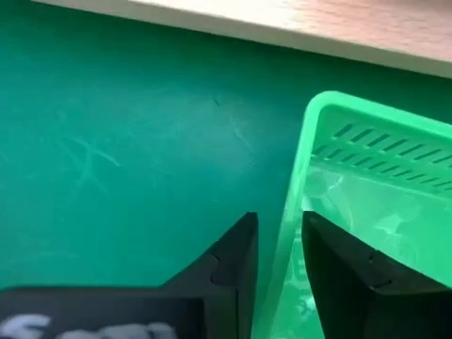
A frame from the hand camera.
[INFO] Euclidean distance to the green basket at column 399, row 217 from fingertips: 78 millimetres
